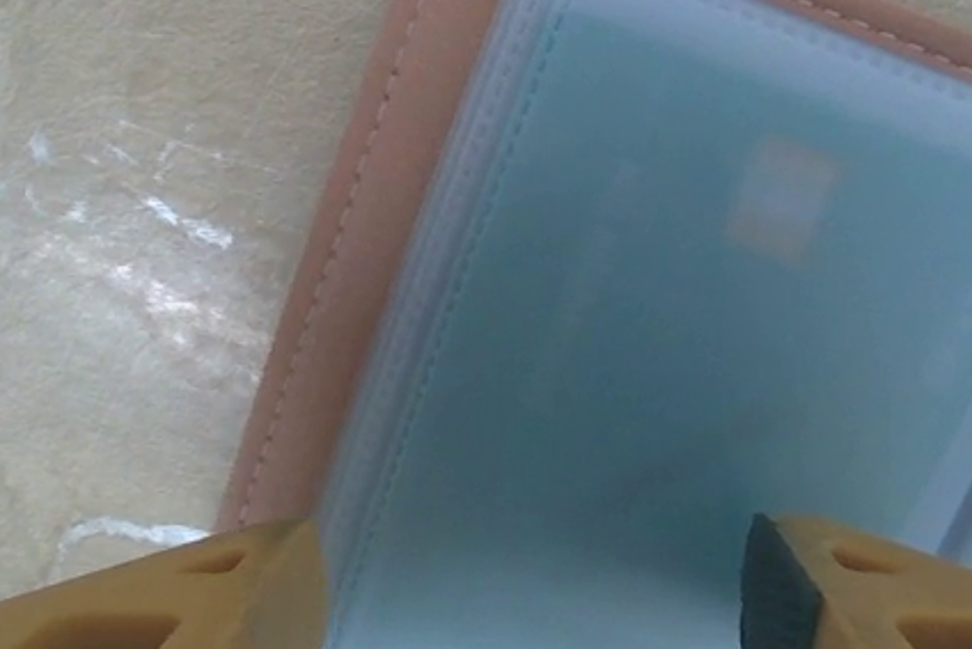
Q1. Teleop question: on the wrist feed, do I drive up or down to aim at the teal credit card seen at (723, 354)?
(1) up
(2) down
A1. (1)

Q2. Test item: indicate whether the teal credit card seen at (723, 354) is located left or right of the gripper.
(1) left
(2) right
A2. (2)

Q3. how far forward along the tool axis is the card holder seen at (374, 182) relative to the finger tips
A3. 2.3cm

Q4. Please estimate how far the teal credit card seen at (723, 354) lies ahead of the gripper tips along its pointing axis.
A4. 1.1cm

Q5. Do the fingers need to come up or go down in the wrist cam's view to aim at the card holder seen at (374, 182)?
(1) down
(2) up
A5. (2)

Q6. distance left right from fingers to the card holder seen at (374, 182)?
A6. 1.8cm to the left

